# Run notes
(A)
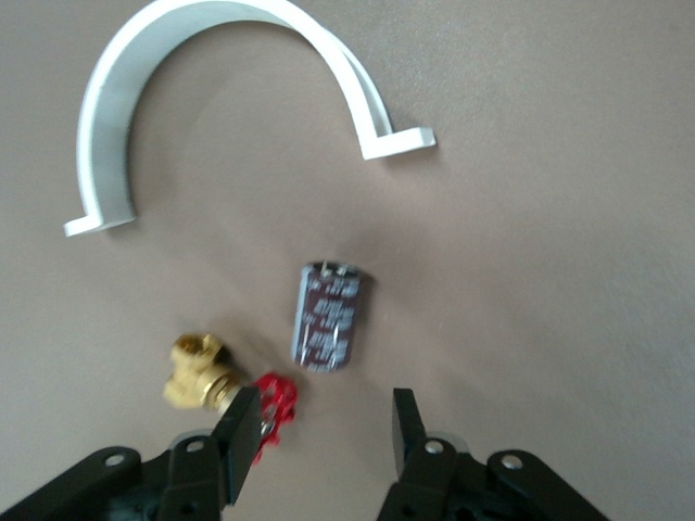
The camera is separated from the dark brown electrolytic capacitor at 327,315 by nineteen centimetres.
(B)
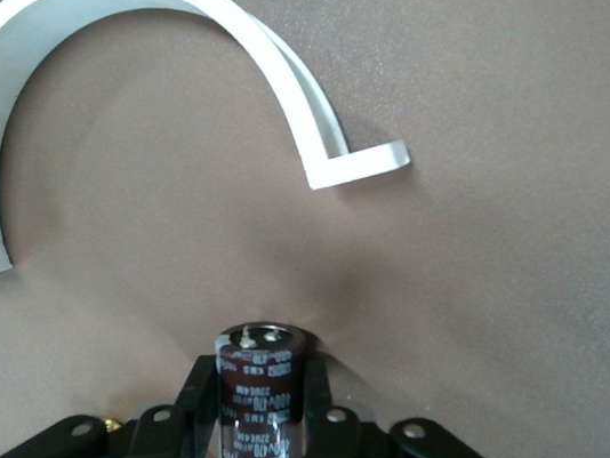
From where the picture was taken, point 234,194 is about sixteen centimetres away.
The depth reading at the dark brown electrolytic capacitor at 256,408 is fourteen centimetres.
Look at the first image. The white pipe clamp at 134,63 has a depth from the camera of twenty-one centimetres.
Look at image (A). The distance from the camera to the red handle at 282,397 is twenty-one centimetres.
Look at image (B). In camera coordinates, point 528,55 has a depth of thirteen centimetres.
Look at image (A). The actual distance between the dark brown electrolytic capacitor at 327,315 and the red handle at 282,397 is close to six centimetres.
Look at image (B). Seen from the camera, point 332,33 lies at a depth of fourteen centimetres.
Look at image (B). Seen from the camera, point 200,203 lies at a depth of sixteen centimetres.
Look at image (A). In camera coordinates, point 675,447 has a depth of eighteen centimetres.
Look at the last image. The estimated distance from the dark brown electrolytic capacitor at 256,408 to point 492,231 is nine centimetres.
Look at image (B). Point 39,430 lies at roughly twenty centimetres from the camera.
